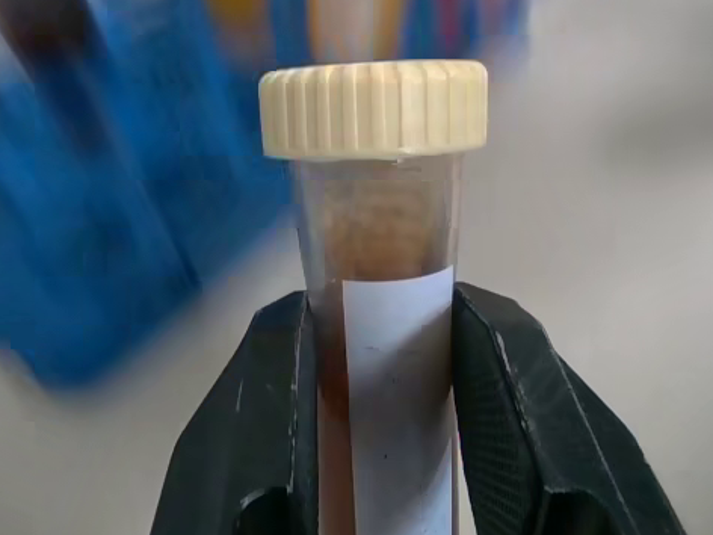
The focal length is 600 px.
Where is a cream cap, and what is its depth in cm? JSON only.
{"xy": [390, 109], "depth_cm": 7.5}
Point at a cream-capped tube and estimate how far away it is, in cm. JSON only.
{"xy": [373, 135], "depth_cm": 7.5}
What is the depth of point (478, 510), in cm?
7.6
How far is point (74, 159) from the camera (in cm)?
17.7
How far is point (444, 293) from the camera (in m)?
0.09
